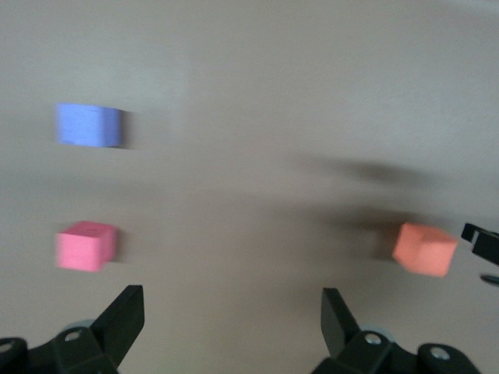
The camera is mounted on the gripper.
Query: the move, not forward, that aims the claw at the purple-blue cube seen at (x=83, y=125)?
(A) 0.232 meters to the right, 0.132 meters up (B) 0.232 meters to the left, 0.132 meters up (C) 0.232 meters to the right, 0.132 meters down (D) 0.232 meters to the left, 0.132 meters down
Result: (B)
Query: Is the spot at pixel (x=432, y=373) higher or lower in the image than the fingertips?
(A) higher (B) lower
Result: (B)
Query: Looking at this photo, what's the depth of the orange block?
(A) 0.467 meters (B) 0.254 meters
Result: (A)
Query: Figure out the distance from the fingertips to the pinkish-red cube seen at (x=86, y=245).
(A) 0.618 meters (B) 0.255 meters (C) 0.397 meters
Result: (C)
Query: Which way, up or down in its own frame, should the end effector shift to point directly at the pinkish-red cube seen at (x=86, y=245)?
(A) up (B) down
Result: (B)
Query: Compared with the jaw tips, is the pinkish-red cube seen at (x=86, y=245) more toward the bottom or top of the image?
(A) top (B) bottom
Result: (A)
